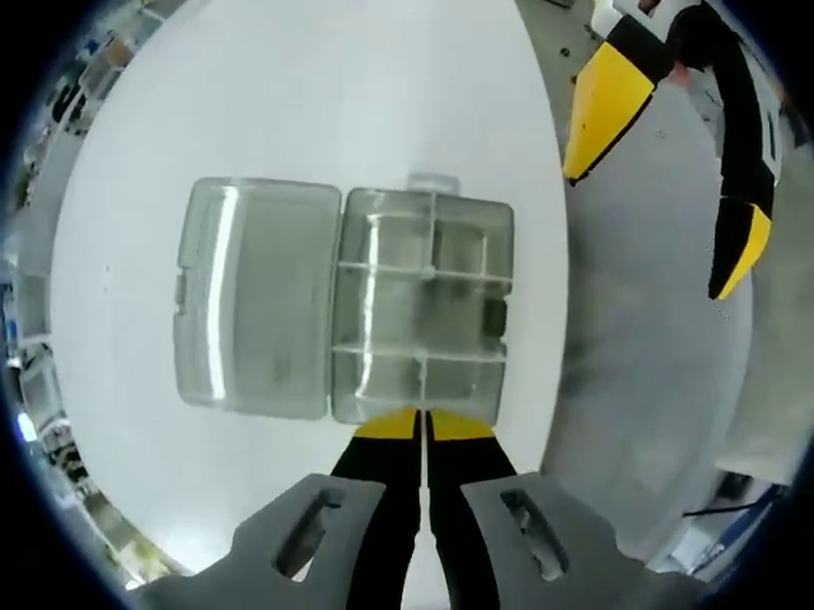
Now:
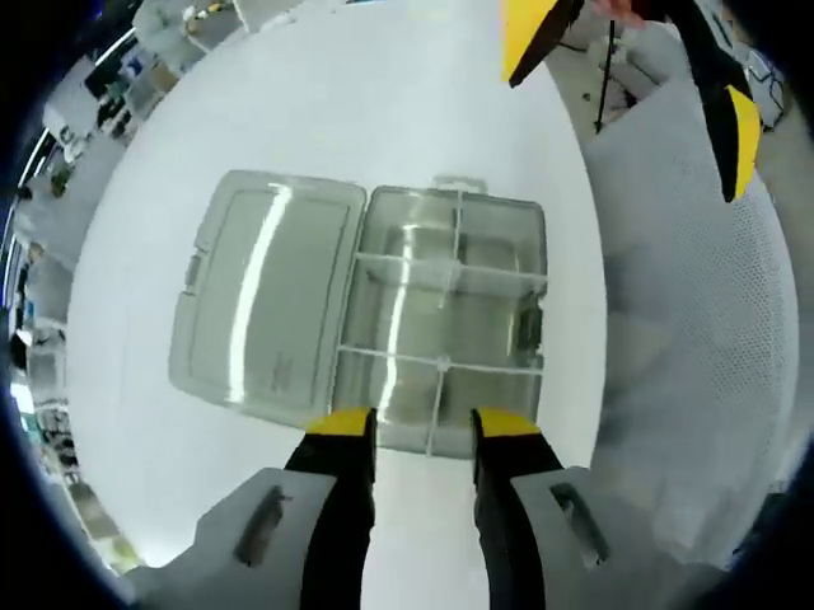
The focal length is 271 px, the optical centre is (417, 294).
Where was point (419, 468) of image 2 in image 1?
hidden
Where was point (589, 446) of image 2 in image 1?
[549, 415]
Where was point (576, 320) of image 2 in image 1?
[539, 306]
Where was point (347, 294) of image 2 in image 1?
[333, 300]
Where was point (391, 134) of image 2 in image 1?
[362, 117]
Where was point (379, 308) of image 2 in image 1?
[359, 300]
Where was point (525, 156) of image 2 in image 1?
[499, 142]
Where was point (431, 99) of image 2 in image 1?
[404, 77]
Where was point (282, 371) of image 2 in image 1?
[281, 372]
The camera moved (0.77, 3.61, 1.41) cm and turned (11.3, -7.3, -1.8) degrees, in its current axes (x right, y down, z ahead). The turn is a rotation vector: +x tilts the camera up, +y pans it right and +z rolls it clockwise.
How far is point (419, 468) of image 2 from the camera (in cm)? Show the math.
Same point in image 1: hidden, so can't triangulate
Depth ≈ 16.9 cm
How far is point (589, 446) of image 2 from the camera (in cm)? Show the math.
Same point in image 1: (549, 415)
Lens distortion: too large to triangulate
Depth ≈ 16.2 cm
